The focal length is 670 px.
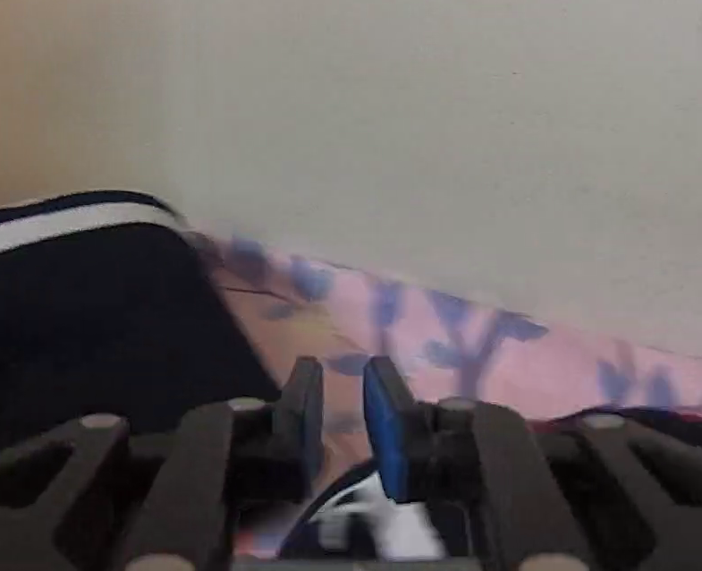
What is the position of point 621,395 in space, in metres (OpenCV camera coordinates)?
(0.145, 0.062, 0.336)

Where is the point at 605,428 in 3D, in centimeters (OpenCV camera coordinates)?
(3.8, 2.2, 9.4)

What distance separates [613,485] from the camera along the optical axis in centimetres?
7.8

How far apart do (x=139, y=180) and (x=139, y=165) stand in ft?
0.036

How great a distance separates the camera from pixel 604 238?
1.088 feet

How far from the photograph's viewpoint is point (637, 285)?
34.1 centimetres

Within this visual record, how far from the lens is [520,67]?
293 mm

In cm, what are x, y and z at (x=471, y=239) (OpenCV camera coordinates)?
(6.5, -2.4, 35.5)

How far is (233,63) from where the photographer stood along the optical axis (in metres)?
0.340

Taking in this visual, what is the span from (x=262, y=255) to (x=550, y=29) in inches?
8.15

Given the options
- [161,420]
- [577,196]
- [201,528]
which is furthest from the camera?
[577,196]

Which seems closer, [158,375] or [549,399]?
[158,375]

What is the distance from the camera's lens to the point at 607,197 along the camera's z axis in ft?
1.041

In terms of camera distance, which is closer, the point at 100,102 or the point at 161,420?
the point at 161,420

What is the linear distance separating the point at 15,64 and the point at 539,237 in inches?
13.75

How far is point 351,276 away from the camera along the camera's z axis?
37.8 centimetres

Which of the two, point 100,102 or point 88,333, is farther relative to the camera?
point 100,102

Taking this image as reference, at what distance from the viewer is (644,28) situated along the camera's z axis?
0.263 metres

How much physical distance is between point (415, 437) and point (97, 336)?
0.199 m

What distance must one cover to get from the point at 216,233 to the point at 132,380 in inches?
6.65

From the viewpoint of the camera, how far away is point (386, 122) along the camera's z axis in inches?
13.05

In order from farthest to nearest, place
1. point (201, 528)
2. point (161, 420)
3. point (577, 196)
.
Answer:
point (577, 196), point (161, 420), point (201, 528)

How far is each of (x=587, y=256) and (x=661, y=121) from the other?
0.085 meters
